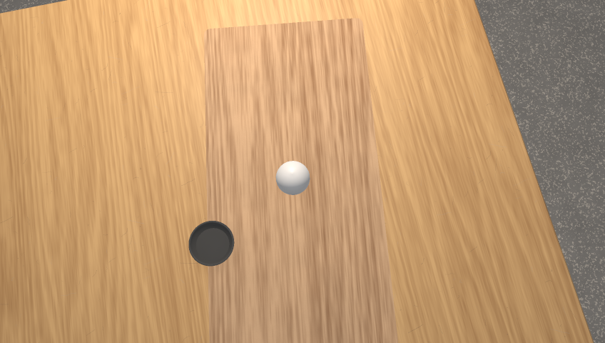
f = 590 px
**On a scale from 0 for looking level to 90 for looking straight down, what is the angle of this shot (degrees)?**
72 deg.

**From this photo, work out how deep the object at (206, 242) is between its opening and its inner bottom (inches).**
0.3 inches.

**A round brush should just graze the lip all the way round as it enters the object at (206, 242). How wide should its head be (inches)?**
1.9 inches.

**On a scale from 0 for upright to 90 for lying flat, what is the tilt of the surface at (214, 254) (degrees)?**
90 deg.

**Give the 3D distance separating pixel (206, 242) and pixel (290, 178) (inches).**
4.9 inches.

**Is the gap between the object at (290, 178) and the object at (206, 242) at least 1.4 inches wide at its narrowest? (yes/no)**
Yes.

